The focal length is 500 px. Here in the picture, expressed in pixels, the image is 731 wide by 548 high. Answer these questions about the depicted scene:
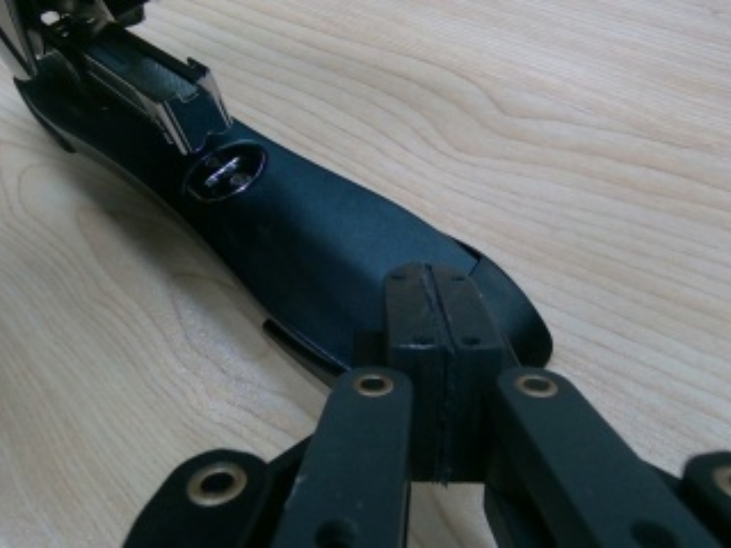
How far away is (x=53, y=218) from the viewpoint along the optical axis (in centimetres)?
18.2

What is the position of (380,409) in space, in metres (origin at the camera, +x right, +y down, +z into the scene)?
(0.002, 0.018, 0.064)

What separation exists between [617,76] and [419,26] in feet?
0.29

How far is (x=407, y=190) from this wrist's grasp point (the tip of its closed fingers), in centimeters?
6.1

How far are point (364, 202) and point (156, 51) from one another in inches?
3.06

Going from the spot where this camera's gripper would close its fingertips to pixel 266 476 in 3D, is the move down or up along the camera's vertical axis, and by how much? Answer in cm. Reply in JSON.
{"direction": "down", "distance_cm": 1.7}

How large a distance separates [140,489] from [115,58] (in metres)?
0.12

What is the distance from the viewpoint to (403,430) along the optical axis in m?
0.06

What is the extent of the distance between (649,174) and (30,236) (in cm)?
20.9

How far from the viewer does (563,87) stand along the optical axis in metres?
0.18

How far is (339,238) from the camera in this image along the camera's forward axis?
0.14 metres

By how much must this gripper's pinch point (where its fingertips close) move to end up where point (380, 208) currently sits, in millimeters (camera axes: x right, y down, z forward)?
(-8, -25, 27)

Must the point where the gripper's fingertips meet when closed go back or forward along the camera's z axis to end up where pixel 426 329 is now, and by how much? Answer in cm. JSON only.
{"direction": "back", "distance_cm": 3.5}

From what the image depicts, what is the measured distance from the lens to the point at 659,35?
19.0 centimetres

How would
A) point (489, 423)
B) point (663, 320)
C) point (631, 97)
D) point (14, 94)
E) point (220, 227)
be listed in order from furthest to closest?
1. point (14, 94)
2. point (631, 97)
3. point (220, 227)
4. point (663, 320)
5. point (489, 423)

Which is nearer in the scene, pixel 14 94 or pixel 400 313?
pixel 400 313

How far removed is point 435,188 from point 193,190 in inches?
2.99

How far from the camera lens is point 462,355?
73 mm

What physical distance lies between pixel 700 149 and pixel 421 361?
0.14m

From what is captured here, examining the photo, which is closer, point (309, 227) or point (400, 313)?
point (400, 313)

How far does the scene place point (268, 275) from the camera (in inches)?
5.27

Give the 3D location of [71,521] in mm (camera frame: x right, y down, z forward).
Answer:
(-69, 58, 117)

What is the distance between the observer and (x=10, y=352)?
14.9cm

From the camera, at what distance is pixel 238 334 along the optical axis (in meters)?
0.14

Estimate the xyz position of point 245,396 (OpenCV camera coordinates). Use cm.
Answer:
(-3.1, 3.2, 12.9)

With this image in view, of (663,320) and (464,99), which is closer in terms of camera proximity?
(663,320)

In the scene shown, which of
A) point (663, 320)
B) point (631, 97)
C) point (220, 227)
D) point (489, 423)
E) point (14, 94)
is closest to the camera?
point (489, 423)
